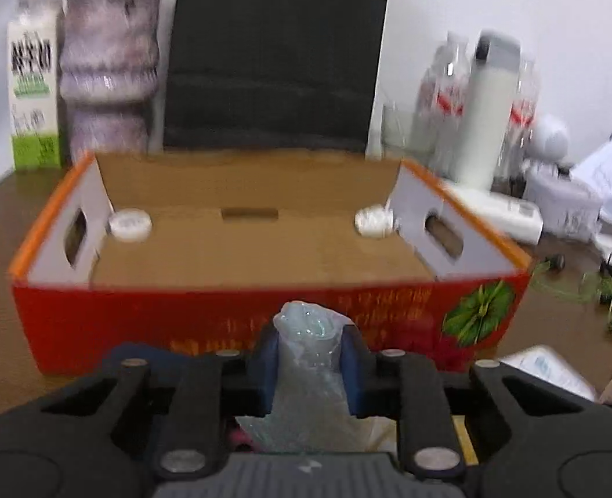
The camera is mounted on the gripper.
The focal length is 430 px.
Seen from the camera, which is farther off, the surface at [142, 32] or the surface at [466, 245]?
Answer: the surface at [142, 32]
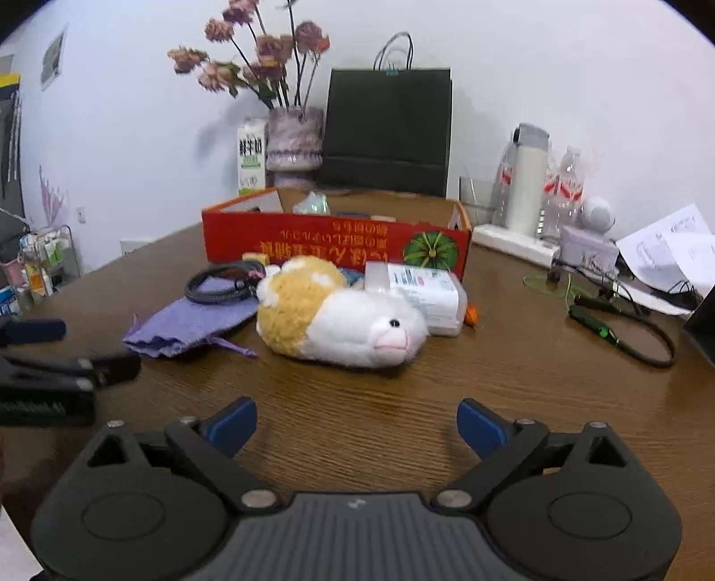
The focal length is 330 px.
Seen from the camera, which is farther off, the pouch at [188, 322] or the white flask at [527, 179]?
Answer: the white flask
